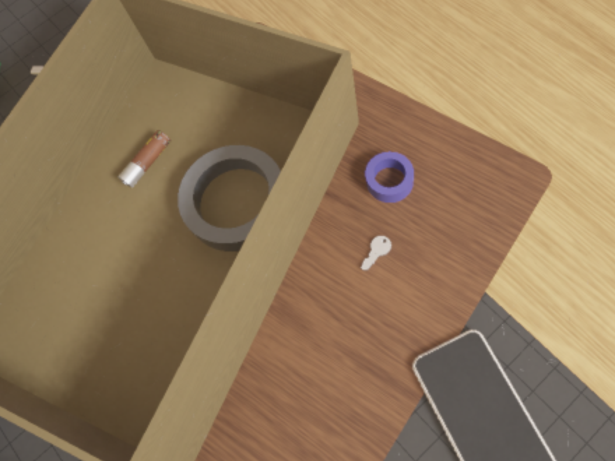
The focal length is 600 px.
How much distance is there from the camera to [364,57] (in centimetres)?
173.8

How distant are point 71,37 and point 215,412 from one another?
37.3cm

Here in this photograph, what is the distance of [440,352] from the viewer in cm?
52.3

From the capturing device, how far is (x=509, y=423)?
1.620ft

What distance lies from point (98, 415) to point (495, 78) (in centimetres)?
144.1

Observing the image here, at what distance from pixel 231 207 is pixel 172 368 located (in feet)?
0.54

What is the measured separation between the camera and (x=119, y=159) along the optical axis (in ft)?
2.13

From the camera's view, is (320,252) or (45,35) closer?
(320,252)

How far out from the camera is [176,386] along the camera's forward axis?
433 millimetres

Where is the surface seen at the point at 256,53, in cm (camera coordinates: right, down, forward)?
(-5.0, -17.3, 58.4)

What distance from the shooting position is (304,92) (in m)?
0.61

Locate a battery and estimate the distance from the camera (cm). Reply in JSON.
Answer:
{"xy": [144, 158], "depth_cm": 62.7}

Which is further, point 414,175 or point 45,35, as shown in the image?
point 45,35

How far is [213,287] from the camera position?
1.910ft

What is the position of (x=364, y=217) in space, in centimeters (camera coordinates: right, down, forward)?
(5.7, -1.3, 58.9)

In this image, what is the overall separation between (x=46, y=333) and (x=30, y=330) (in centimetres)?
1.8

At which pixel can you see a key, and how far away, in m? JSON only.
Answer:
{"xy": [376, 250], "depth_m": 0.571}

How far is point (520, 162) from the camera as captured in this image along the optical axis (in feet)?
1.92
